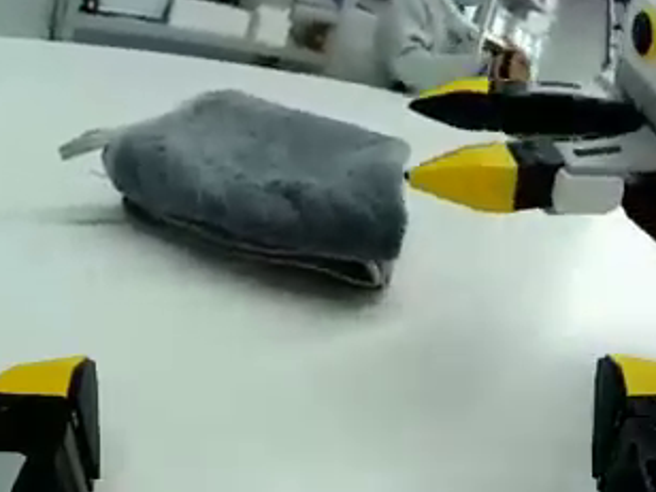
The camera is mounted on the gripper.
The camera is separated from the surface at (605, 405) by 3.8 inches.
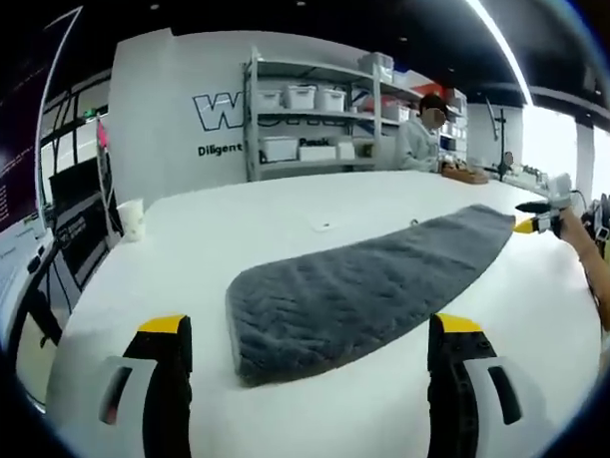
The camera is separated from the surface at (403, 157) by 53.8 inches.
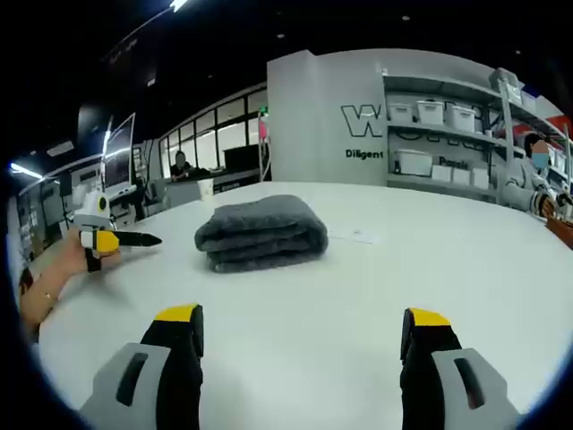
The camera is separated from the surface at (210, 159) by 169.1 inches.
